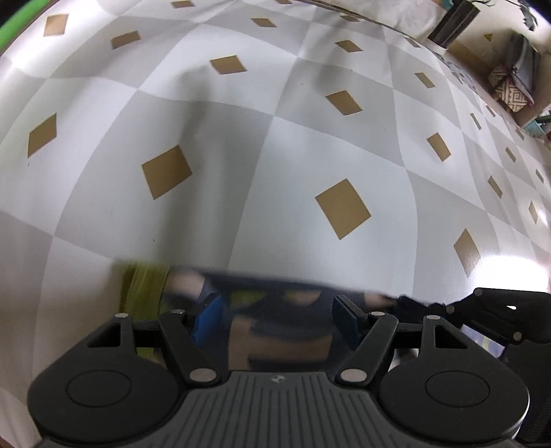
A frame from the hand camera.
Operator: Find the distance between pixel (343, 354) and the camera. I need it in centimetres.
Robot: Approximately 17.6 centimetres.
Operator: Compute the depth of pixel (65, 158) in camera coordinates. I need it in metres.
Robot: Maybe 0.185 metres.
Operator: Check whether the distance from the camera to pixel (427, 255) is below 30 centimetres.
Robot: Yep
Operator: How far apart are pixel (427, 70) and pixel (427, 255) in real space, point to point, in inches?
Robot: Around 18.4 inches.
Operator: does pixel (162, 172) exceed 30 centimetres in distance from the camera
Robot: Nope
